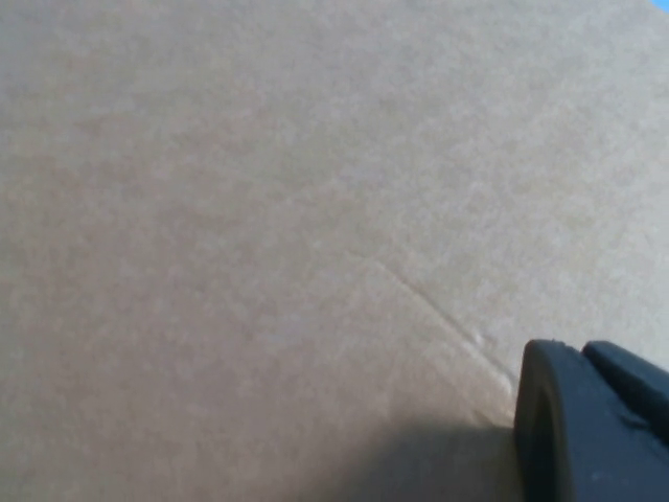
Let me know the depth of the point at x=162, y=340.
about 5.2 inches
Tell me the distance from the camera to the point at x=248, y=185.
about 6.2 inches
Please tell me the depth of the point at x=590, y=468 as seen from the camera.
about 3.0 inches
